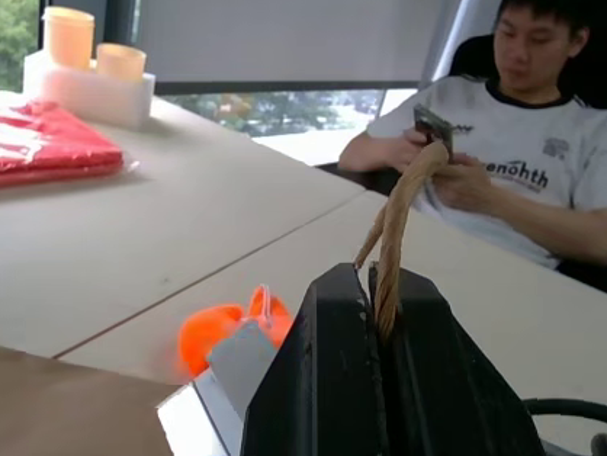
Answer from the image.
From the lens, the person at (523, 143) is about 100 centimetres away.
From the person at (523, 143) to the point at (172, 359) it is 82 centimetres.
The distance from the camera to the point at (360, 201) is 71 centimetres.
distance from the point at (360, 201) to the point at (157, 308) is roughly 36 centimetres
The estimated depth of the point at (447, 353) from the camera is 7 centimetres.
